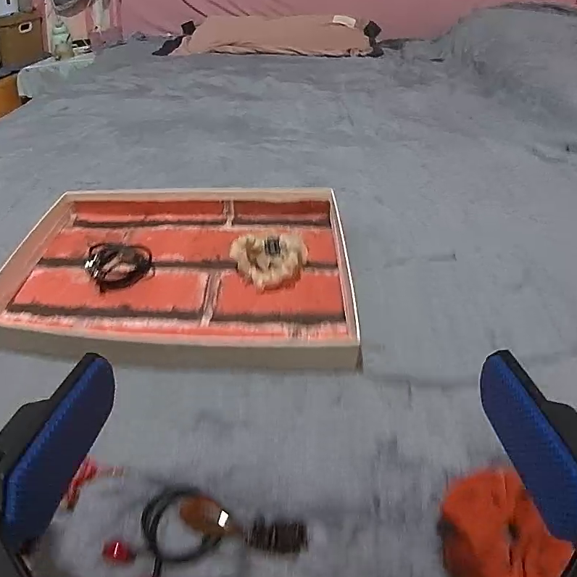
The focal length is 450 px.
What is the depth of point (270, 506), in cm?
23.3
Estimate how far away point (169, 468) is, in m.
0.251
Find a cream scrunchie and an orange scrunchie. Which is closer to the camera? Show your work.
Cream scrunchie: pixel (266, 269), depth ~ 41.6 cm
Orange scrunchie: pixel (504, 560), depth ~ 16.8 cm
Comparison: 16.8 < 41.6
Closer to the camera: orange scrunchie
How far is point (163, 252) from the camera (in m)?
0.461
